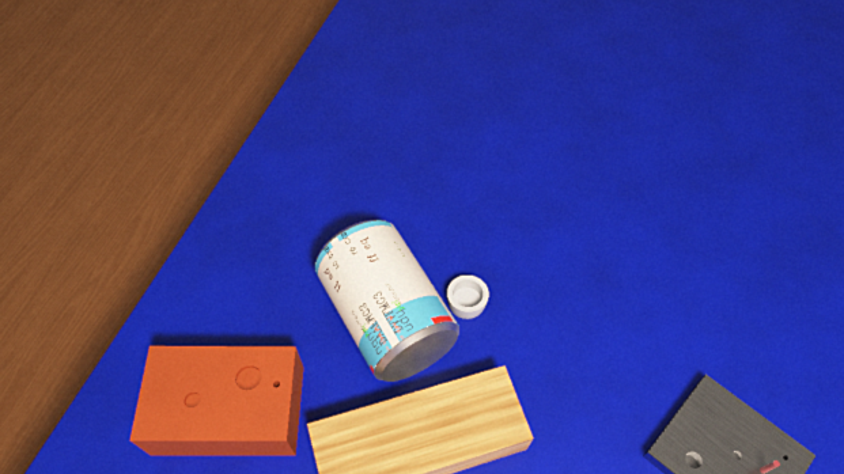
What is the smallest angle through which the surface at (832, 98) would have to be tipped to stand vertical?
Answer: approx. 90°
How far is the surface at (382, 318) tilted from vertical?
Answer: approx. 64°
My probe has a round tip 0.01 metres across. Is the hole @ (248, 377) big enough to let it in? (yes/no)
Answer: yes
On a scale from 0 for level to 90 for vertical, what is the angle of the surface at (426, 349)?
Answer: approx. 90°
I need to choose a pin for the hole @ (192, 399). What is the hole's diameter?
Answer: approx. 0.01 metres
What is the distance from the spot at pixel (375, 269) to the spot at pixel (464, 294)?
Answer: approx. 0.10 metres
